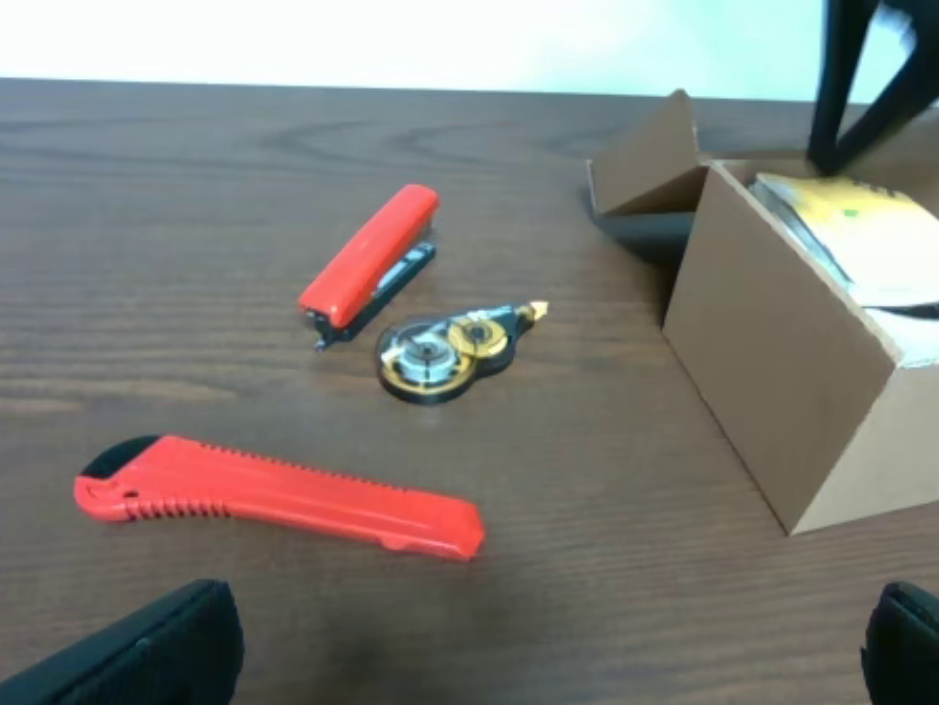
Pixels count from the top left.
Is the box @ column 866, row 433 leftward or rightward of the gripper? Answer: right
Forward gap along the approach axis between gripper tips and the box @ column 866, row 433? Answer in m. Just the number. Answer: 0.135
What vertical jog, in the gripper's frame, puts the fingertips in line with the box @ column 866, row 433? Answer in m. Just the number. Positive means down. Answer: 0.050
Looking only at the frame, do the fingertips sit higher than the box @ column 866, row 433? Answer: no
